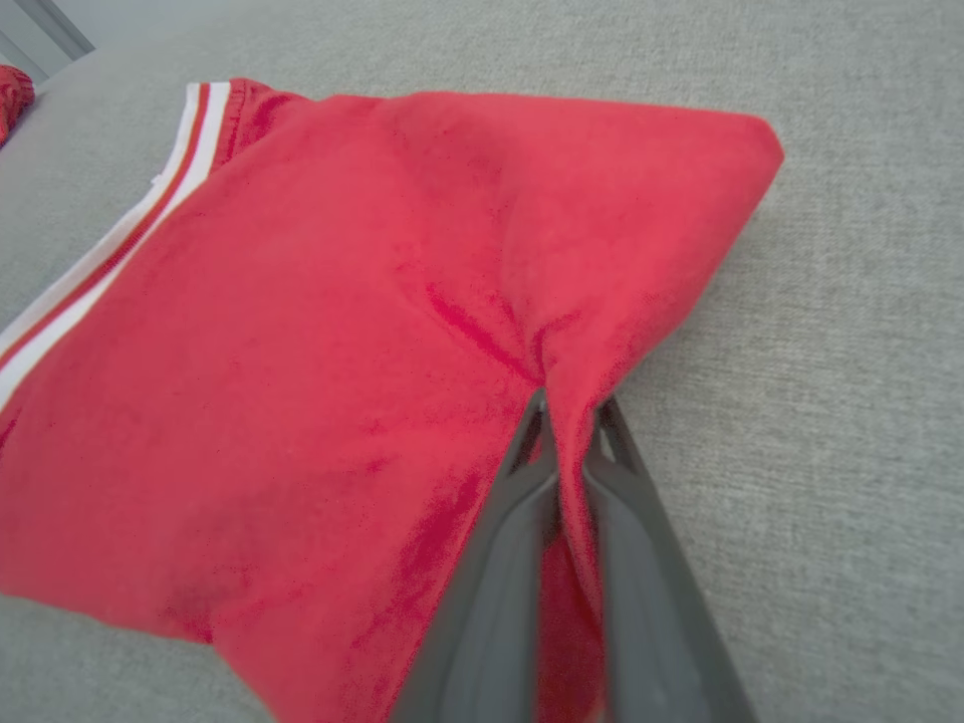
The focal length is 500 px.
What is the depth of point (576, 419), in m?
0.092
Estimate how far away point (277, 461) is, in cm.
12.7
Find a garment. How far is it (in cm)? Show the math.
Location: (217, 438)
Edges: (223, 657), (411, 96)
Size in the image = √((411 − 223)² + (657 − 96)²) = 592 px
True size ≈ 16.9 cm
Distance from the camera = focal length × true size ÷ size in the image = 500 × 16.9 ÷ 592 = 14.3 cm
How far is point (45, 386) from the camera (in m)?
0.158
